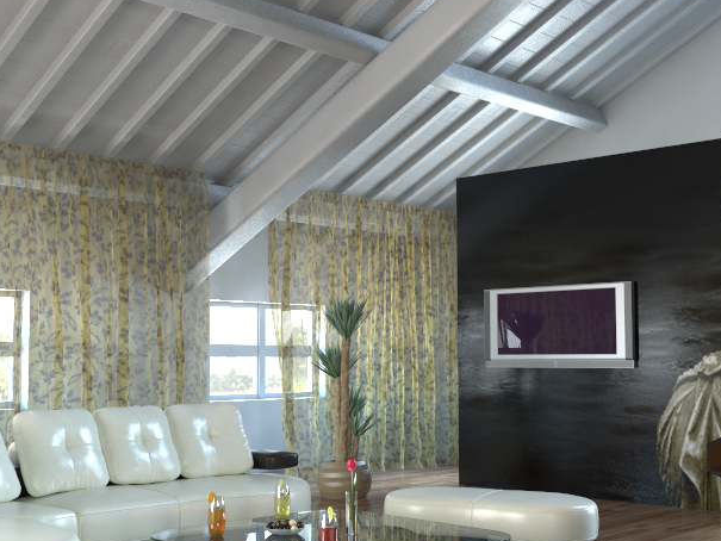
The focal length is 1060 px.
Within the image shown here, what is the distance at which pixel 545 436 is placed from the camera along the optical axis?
8.34 m

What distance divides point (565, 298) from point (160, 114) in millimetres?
3392

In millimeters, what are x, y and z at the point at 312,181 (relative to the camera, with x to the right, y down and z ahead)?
(-377, -700, 8345)

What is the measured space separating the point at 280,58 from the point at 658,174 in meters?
2.89

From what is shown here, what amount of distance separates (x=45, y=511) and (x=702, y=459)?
4.71 m

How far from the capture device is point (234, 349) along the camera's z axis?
9948 millimetres

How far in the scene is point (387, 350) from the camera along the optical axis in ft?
56.0

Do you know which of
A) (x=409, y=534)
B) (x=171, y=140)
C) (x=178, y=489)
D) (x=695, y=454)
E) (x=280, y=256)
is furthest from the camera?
(x=280, y=256)

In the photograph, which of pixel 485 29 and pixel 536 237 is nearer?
pixel 485 29

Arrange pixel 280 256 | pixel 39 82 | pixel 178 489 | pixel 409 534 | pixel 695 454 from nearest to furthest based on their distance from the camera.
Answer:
pixel 409 534 < pixel 178 489 < pixel 39 82 < pixel 695 454 < pixel 280 256

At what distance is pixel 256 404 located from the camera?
9.93m

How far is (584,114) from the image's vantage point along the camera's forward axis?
9741 millimetres

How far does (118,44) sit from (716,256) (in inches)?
172

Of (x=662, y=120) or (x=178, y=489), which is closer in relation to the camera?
(x=178, y=489)

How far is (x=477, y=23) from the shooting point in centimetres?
715

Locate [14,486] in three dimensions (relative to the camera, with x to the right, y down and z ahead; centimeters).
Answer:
(-166, 104, 502)

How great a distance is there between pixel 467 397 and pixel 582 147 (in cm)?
289

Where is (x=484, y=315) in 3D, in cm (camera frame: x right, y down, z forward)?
(102, 37, 874)

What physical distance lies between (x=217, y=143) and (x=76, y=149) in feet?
3.69

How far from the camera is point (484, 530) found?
4.61m

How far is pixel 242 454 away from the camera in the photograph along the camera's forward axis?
607cm

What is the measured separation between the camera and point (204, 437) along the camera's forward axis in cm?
600

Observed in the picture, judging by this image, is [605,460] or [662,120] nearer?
[605,460]
